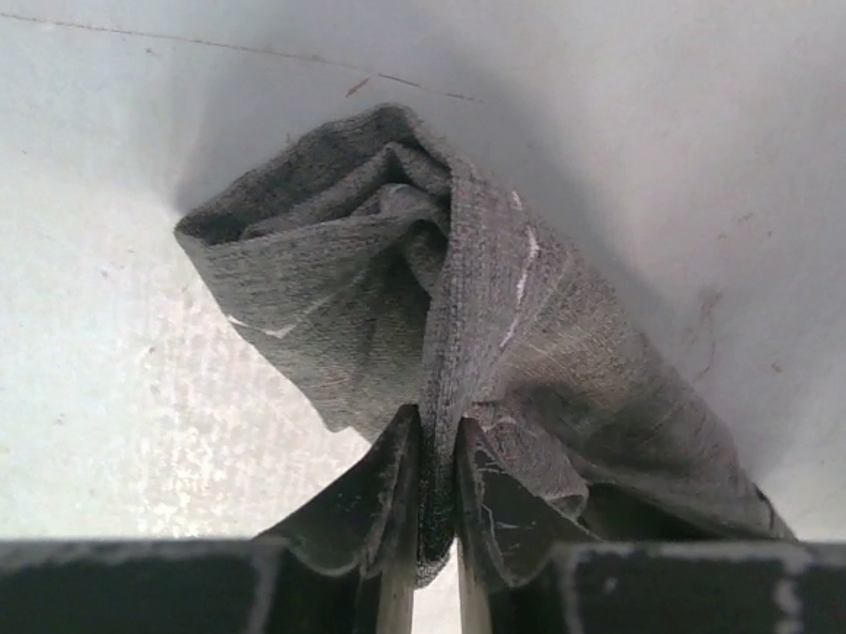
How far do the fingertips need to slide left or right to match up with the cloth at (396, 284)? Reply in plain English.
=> I'd say 1.0 cm to the left.
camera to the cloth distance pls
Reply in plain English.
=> I'd say 15.9 cm.
